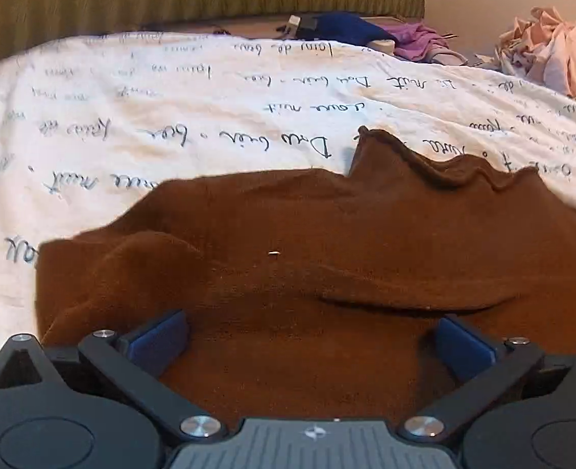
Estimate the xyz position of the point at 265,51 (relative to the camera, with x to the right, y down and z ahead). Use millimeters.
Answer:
(-28, -207, 398)

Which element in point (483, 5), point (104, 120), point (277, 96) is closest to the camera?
point (104, 120)

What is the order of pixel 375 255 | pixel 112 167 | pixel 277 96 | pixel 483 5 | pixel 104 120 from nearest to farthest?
1. pixel 375 255
2. pixel 112 167
3. pixel 104 120
4. pixel 277 96
5. pixel 483 5

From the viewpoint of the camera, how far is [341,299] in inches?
5.85

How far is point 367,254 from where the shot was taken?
181 millimetres

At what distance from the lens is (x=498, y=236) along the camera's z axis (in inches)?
8.04

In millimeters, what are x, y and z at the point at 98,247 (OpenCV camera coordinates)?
(-82, 6, 150)

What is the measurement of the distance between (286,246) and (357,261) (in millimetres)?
34

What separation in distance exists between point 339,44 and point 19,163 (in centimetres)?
36.9

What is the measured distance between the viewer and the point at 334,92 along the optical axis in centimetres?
34.5

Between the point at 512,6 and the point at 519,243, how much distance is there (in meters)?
1.974

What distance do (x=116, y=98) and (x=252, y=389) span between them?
0.888ft

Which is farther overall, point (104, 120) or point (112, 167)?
point (104, 120)

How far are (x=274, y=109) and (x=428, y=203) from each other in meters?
0.156

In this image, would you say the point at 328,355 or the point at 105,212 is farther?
the point at 105,212

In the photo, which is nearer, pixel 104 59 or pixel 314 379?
pixel 314 379

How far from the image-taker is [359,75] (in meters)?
0.377

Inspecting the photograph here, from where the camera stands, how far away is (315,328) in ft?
0.465

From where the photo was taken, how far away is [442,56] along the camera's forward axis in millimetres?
789

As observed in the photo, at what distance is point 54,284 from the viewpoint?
0.136 metres

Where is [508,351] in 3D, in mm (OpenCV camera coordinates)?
(59, 32, 87)

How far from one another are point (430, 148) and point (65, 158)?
0.271 meters

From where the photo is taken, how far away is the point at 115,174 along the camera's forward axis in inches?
8.41
